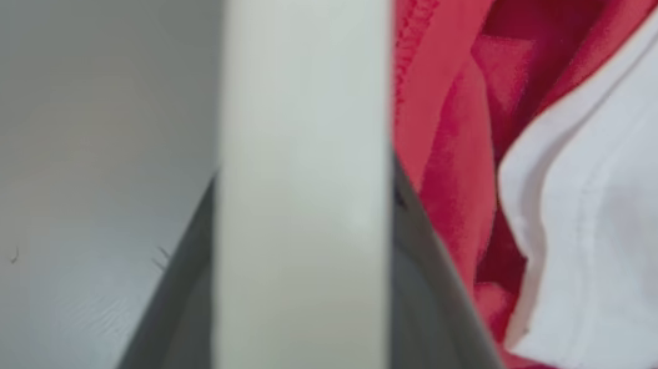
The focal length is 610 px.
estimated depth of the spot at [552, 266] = 12 cm
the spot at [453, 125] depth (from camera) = 11 cm
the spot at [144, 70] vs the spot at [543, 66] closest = The spot at [543, 66]
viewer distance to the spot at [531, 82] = 13 cm
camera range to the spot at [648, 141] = 12 cm
